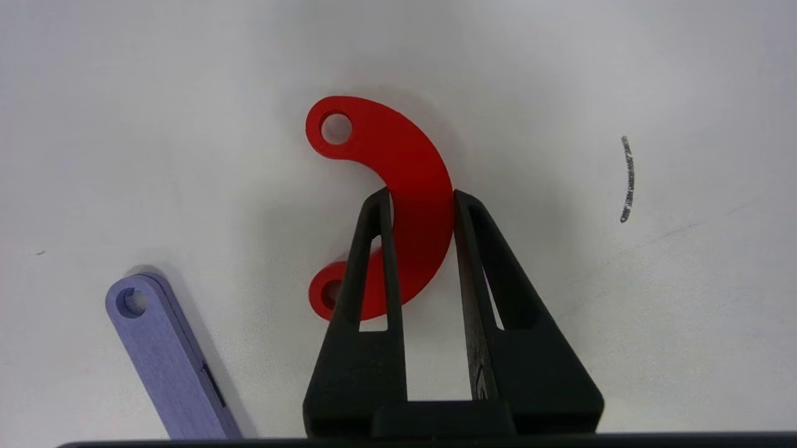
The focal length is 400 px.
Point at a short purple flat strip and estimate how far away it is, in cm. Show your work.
Position in the image: (165, 360)
Endpoints: (140, 378), (200, 349)
Size in the image = √((200 - 140)² + (378 - 349)²) = 67 px
Real size ≈ 2.1 cm
Distance = focal length × real size / size in the image = 400 × 2.1 / 67 = 12.5 cm
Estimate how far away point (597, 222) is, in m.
0.127
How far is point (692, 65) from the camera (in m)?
0.125
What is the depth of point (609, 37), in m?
0.126
